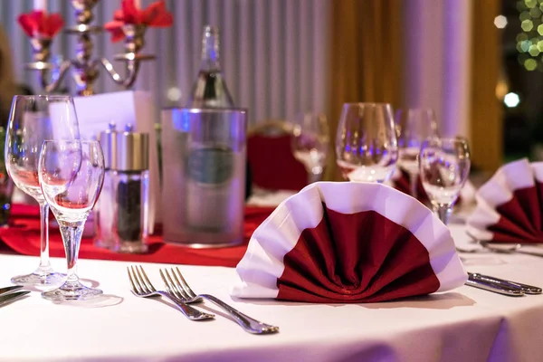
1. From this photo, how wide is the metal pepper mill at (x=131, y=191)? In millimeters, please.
42 mm, roughly.
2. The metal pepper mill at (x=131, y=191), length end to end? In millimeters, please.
Around 154 mm long.
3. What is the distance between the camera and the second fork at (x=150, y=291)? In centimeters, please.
It's 109.4 cm away.
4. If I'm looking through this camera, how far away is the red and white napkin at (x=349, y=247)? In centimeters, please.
It's 109.1 cm away.
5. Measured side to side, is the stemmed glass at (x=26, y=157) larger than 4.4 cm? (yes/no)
Yes
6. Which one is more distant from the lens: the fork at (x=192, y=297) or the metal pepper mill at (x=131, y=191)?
It would be the metal pepper mill.
